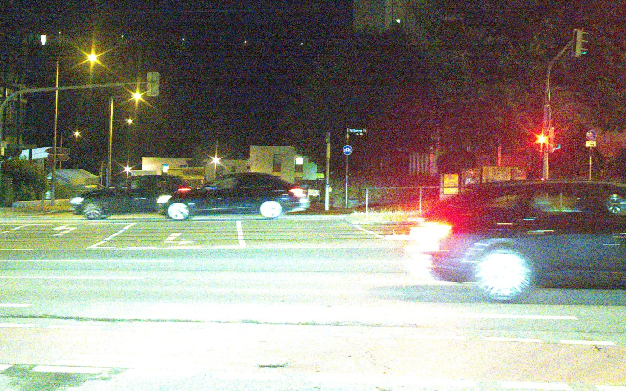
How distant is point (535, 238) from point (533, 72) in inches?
1576

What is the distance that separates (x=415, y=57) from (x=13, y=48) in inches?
1144

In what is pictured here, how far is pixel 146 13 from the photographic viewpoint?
31259mm

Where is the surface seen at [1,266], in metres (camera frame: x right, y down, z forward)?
(-4.90, 1.11, 19.36)

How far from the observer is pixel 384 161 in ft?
199

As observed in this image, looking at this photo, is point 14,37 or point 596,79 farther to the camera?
point 14,37

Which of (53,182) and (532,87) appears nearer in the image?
(532,87)

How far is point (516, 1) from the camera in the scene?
54.9 meters

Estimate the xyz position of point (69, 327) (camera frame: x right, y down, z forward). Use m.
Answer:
(-2.35, 1.27, 11.91)

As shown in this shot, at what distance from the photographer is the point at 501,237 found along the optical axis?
1454 cm

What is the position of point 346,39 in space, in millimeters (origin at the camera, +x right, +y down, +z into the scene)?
(1630, -7611, 60405)

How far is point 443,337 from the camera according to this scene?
11817 mm

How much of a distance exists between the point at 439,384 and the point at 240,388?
1.50 metres

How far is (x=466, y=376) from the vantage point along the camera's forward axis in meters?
9.54

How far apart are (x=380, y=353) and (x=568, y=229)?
4.69 m

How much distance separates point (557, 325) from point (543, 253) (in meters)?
1.75

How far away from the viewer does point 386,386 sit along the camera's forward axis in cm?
904

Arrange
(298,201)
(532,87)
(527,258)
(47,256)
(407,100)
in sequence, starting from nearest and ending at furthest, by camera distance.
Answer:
(527,258) < (47,256) < (298,201) < (532,87) < (407,100)

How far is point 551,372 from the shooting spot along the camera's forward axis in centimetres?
986

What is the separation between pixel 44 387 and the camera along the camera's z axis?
28.7ft

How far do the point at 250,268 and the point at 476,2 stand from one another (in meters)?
38.8

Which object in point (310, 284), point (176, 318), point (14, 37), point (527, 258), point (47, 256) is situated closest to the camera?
point (176, 318)

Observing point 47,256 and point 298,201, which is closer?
point 47,256
